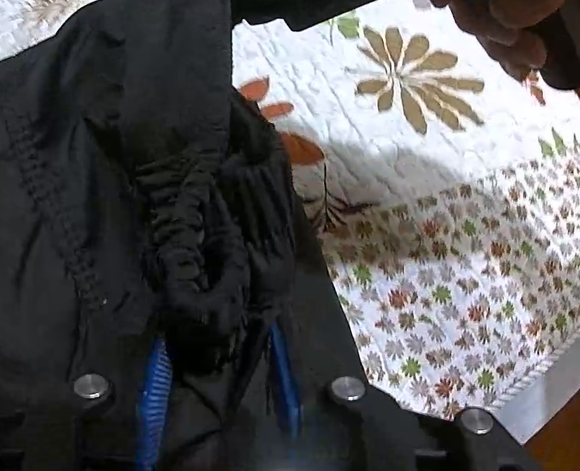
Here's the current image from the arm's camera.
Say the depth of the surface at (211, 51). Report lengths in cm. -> 13.5
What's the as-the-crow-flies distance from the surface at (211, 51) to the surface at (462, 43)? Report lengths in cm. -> 38.8
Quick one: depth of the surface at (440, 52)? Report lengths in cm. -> 39.6
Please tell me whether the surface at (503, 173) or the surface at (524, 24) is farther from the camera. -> surface at (503, 173)
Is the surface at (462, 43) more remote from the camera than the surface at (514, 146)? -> yes
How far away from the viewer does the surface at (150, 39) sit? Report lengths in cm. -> 13.5
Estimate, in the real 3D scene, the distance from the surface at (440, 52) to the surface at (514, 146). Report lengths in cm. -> 12.2
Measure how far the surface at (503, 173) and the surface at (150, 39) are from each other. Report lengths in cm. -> 31.5
